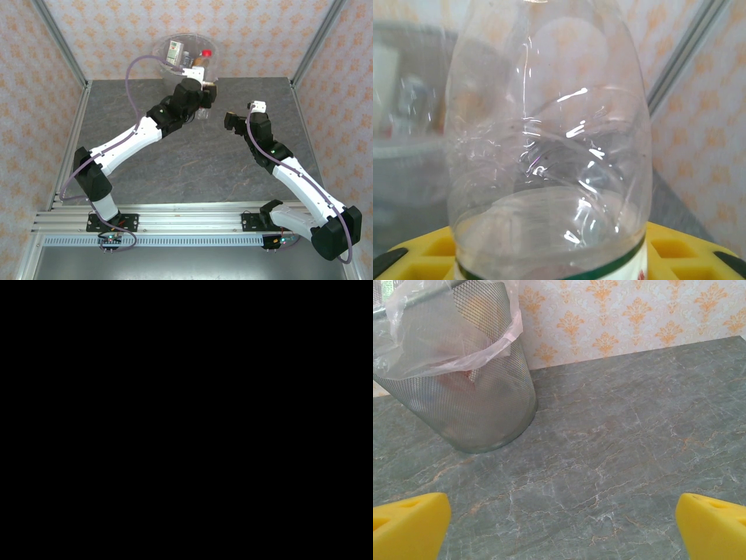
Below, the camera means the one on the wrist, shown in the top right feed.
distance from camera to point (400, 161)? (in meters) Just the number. 0.18
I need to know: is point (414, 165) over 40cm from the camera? no
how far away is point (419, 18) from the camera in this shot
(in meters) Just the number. 0.35
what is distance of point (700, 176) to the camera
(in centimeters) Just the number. 60
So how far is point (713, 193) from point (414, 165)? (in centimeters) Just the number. 65
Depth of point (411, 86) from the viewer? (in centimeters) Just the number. 38
